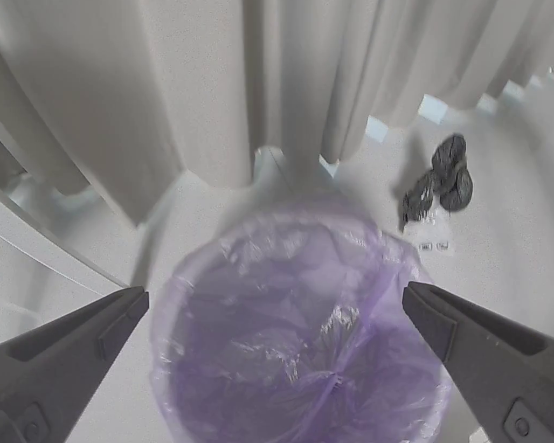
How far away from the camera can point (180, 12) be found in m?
0.23

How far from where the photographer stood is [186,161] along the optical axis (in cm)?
49.1

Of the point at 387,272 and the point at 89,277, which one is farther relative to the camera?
the point at 89,277

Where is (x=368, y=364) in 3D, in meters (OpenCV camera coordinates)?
(0.098, 0.159, 0.292)

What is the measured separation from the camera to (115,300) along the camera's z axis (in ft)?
0.29

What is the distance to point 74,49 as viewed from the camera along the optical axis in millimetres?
208

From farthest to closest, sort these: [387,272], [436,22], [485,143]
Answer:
[485,143] → [436,22] → [387,272]

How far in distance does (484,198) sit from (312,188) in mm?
410

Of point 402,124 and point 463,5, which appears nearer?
point 463,5

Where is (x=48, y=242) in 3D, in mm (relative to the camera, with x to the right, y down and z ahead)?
(-210, 30, 218)

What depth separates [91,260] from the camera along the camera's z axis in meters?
0.46

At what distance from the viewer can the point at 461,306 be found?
0.07 meters

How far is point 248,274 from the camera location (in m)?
0.25

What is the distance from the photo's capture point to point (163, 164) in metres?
0.46

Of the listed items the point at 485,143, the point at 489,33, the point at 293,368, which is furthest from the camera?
the point at 485,143

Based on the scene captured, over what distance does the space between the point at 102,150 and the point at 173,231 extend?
21.0cm

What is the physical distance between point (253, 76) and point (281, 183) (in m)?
0.23

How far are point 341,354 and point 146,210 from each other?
0.39m

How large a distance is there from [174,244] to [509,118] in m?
1.00

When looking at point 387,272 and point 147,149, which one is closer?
point 387,272

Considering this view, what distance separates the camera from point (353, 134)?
49.4cm

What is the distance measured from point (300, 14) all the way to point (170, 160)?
0.33 metres

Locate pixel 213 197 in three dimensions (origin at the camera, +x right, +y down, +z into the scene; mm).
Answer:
(-121, -44, 529)
